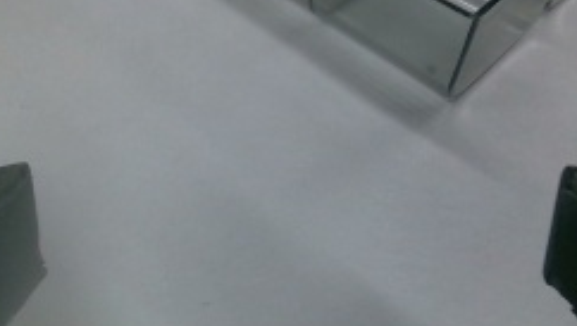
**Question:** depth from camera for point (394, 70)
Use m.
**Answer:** About 0.192 meters.

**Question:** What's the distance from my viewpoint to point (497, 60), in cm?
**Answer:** I'd say 19.2 centimeters.

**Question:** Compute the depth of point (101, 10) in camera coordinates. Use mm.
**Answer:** The depth is 216 millimeters.

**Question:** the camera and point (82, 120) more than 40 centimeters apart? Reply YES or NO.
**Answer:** NO.

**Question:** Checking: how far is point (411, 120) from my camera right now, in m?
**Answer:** 0.181 meters from the camera.

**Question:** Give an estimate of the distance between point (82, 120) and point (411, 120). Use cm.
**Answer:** Estimated: 11.8 centimeters.

